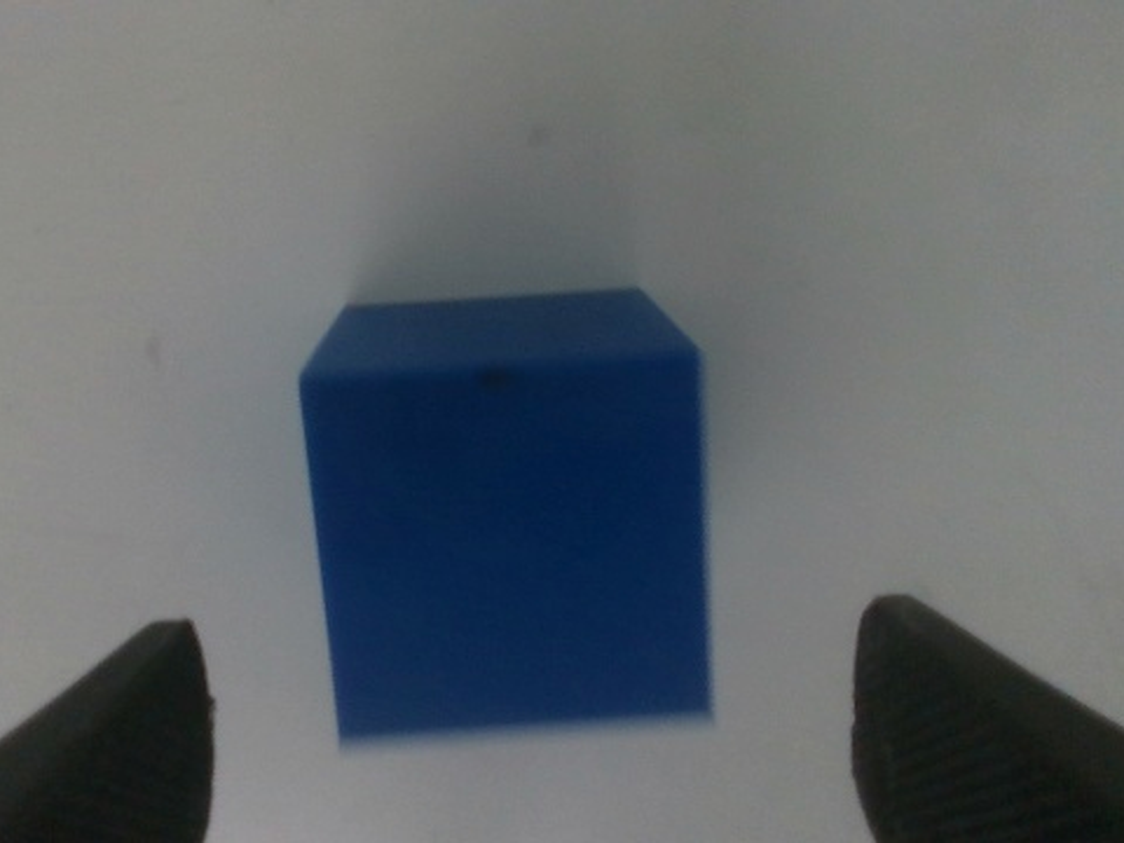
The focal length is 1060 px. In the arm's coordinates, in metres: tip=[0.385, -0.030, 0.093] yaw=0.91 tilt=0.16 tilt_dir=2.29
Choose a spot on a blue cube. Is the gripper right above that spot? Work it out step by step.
Blue cube: pixel (511, 509)
Where the gripper would land: (540, 615)
Error right in the image ≈ -0.003 m
Error up in the image ≈ 0.014 m
Image right, in the arm's axes = (cos(yaw), sin(yaw)) = (cos(0.91), sin(0.91)) = (0.614, 0.790)
Image up, in the arm's axes = (-sin(yaw), cos(yaw)) = (-0.790, 0.614)
Move = error right · image right + error up · image up = -0.003 · (0.614, 0.790) + 0.014 · (-0.790, 0.614) = (-0.013, 0.006) m
Goal = tip + move = (0.385, -0.030) + (-0.013, 0.006) = (0.372, -0.024) m
Length of the move = √((-0.013)² + 0.006²) = 0.014 m
Lined up (within 0.02 m)? 0.014 < 0.02, so yes
